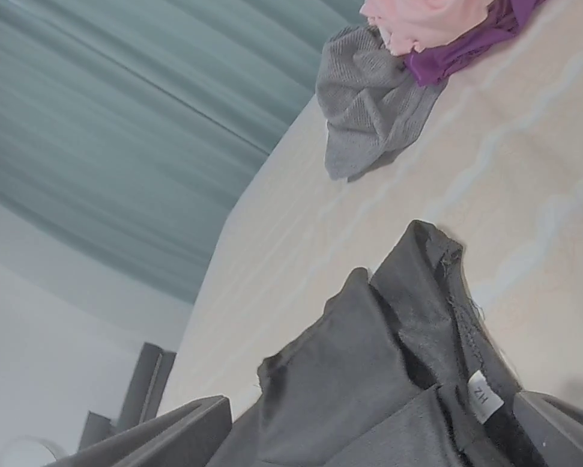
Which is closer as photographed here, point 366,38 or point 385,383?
point 385,383

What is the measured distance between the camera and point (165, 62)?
147.1 centimetres

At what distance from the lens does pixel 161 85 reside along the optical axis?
155.0cm

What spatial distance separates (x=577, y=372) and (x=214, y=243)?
2.254 m

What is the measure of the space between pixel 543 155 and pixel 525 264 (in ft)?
0.212

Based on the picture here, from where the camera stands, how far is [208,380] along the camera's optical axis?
52.5cm

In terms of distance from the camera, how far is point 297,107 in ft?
5.077

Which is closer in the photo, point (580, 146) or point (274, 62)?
point (580, 146)

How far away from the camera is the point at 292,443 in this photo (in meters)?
0.191

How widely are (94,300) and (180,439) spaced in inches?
108.99

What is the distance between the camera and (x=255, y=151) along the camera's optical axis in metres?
1.744

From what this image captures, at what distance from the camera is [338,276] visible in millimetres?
272

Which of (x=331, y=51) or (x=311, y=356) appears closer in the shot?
(x=311, y=356)

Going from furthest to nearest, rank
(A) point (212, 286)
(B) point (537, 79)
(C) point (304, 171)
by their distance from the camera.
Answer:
1. (A) point (212, 286)
2. (C) point (304, 171)
3. (B) point (537, 79)

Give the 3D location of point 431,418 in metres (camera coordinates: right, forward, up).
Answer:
(0.056, 0.109, -0.078)

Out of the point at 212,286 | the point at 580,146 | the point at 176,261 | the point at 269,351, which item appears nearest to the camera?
the point at 580,146

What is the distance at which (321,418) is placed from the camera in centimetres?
17.8

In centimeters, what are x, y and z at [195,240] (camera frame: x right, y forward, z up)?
(-68.7, 224.1, -4.8)

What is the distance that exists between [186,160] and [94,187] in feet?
2.543

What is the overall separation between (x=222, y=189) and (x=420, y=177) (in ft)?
5.898

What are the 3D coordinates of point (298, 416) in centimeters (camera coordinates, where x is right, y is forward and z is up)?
(0.1, 20.1, -12.8)

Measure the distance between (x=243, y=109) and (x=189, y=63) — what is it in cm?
36.2

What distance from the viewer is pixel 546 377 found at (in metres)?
0.084
